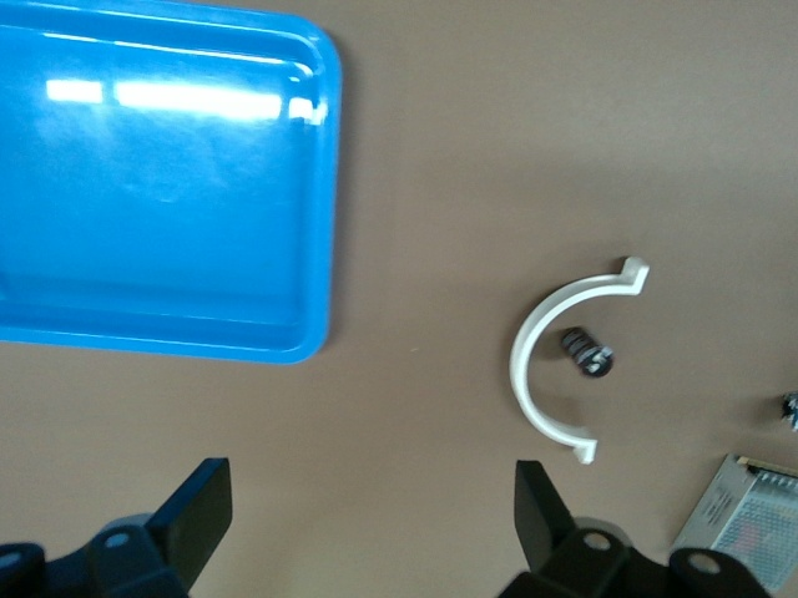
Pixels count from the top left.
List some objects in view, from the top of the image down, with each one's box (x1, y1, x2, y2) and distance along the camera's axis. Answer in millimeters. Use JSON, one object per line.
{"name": "blue plastic tray", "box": [0, 0, 340, 363], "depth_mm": 384}
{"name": "white curved plastic part", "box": [510, 257, 650, 465], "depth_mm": 400}
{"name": "small black cylindrical part", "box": [561, 328, 613, 377], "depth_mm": 395}
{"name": "metal power supply", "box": [673, 455, 798, 593], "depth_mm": 468}

